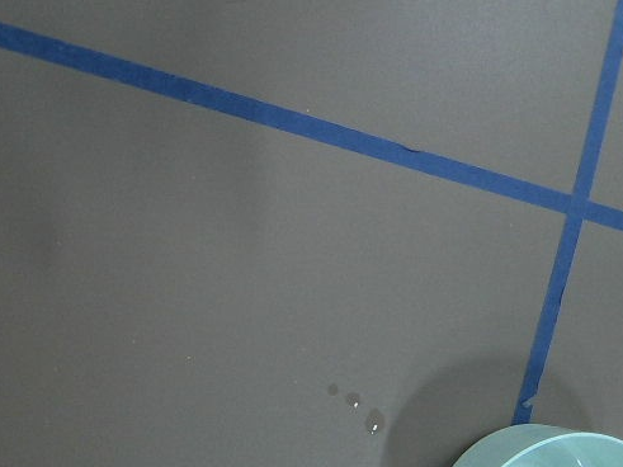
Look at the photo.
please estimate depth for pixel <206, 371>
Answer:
27.3 cm.
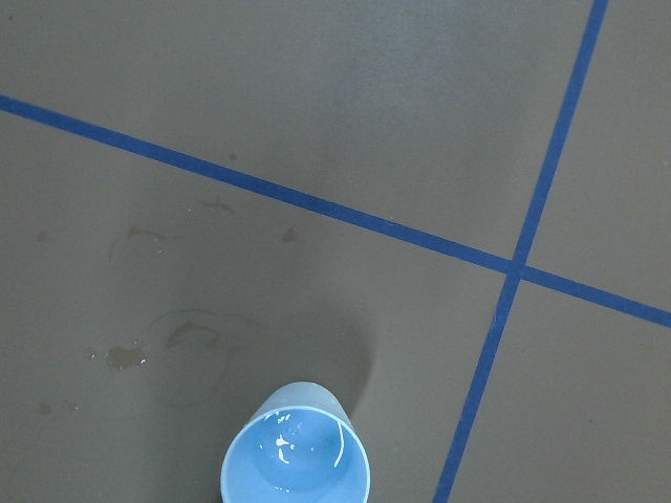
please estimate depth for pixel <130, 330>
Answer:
31.6 cm.
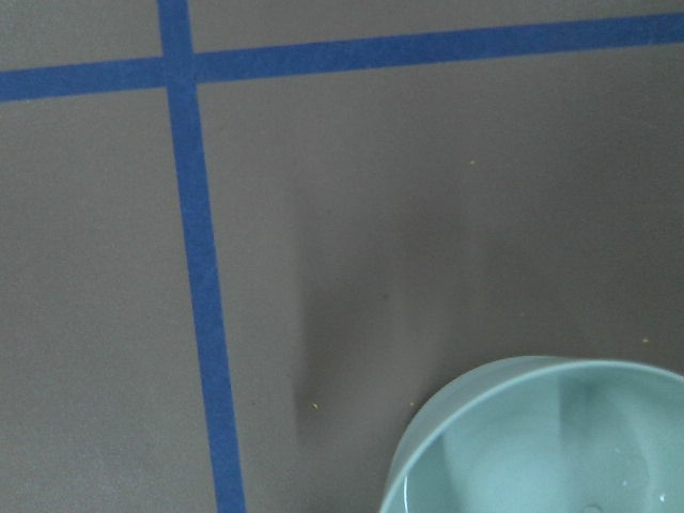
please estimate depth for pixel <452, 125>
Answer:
17.0 cm.
